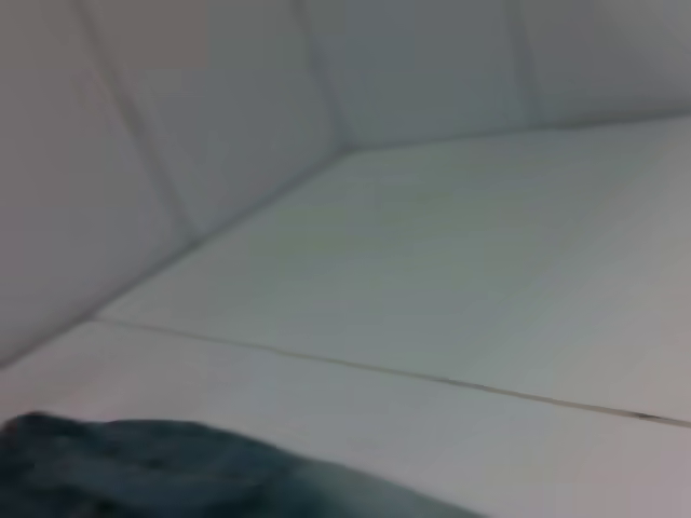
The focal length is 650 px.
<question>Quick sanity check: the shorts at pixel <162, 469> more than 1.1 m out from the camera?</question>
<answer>no</answer>
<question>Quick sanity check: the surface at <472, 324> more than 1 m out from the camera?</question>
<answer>no</answer>
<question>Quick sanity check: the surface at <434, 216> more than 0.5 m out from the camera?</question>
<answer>yes</answer>
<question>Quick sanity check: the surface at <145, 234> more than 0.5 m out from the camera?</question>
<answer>yes</answer>
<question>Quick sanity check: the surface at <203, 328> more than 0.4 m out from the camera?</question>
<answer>yes</answer>
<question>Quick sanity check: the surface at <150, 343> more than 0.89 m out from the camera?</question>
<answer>no</answer>
